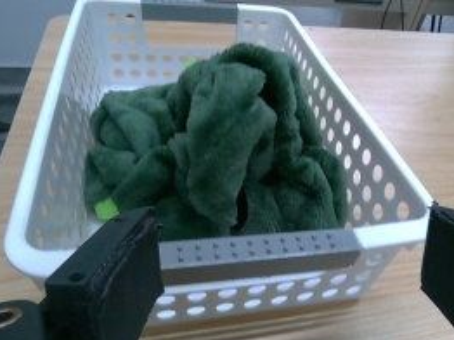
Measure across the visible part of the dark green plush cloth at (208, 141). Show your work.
Actual span ≈ 14.1 cm
Edges: (90, 150), (318, 133)
Span in the image = √((318 − 90)² + (150 − 133)²) = 229 px
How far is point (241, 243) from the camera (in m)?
0.140
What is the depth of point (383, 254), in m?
0.180
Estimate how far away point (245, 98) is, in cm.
17.8
